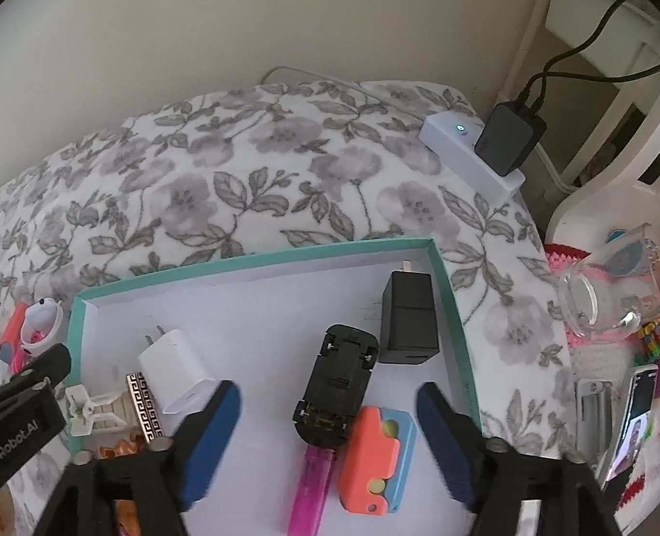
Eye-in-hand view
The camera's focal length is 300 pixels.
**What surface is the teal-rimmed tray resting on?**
It rests on a surface covered with a white cloth printed with grey flowers and leaves.

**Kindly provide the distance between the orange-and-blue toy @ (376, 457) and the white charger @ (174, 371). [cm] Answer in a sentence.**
The Euclidean distance from the orange-and-blue toy @ (376, 457) to the white charger @ (174, 371) measures 13.6 cm.

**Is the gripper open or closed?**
Open

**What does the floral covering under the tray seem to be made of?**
Fabric or soft sheeting

